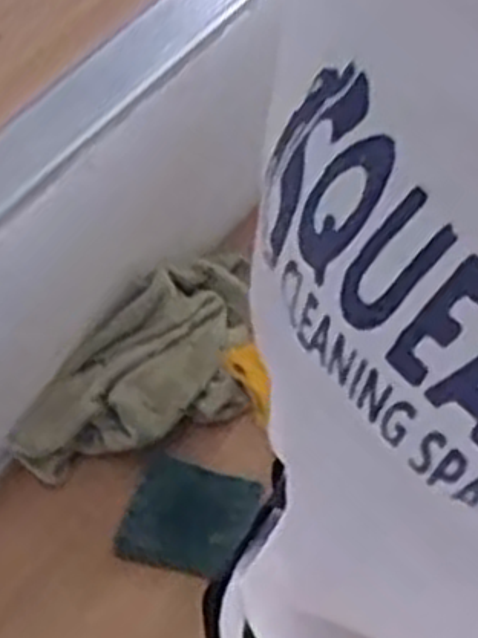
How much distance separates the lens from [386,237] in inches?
6.52

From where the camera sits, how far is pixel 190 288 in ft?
2.493

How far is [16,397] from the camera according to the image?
691 millimetres

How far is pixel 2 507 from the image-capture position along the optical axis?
703mm

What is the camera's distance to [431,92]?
162 mm

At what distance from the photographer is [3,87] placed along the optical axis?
0.639 m

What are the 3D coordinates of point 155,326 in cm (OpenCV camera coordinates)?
(-5.6, 0.5, 73.3)

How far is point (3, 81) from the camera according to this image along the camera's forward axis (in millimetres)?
643

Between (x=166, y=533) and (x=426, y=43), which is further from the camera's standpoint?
(x=166, y=533)

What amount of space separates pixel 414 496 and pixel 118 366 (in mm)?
525

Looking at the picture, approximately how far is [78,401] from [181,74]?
212 millimetres

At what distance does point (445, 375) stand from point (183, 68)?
534 millimetres

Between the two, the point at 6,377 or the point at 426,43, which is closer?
the point at 426,43

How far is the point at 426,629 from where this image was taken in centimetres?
24.4

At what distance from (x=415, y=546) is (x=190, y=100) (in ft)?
1.692

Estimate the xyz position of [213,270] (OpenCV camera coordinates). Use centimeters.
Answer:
(-1.8, -3.5, 78.0)

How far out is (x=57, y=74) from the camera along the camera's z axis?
64.9 cm

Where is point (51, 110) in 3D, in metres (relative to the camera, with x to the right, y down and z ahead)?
(-0.108, -0.119, 0.630)

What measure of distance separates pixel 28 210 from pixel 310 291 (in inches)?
17.39
